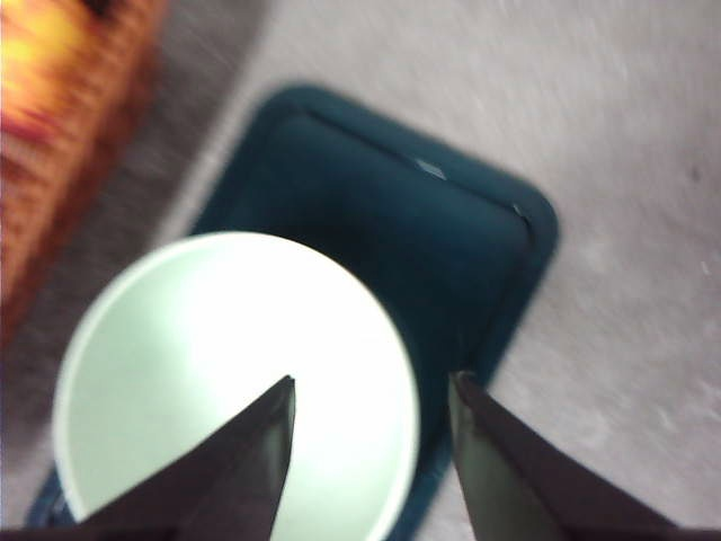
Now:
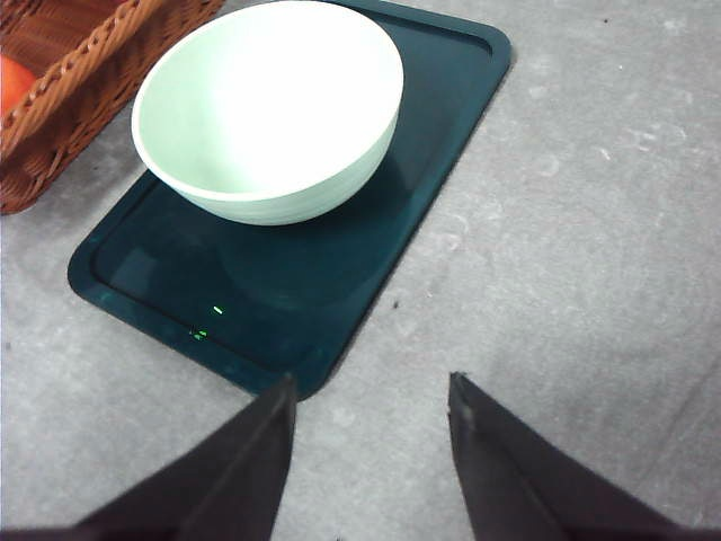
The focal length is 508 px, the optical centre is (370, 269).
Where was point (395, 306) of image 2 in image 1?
out of view
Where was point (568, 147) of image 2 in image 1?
[620, 402]
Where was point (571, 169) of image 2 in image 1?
[620, 439]
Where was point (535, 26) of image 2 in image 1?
[597, 178]
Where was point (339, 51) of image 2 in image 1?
[325, 303]
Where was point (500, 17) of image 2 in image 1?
[549, 154]
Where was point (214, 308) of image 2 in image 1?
out of view
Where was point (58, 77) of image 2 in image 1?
out of view
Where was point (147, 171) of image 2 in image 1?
hidden
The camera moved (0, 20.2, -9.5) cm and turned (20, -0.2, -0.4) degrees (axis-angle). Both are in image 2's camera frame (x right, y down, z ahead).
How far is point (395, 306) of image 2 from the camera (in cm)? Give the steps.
Match in image 1: out of view, so can't triangulate
Depth ~ 25.4 cm
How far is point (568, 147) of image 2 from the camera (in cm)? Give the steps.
Match in image 1: (620, 402)
Lens distortion: small
With the camera's turn undone = (620, 402) rotated by (-20, 0.2, 0.4) degrees = (665, 623)
Parallax in y = 623 - 147 = 476 px
Pixels from centre = 623 - 269 = 354 px
Depth = (focal length * move down - pixels from centre * move ahead) / parallax = (508 * 20.2 - 354 * (-9.5)) / 476 = (10261.6 - (-3363)) / 476 = 13624.6 / 476 = 28.6 cm
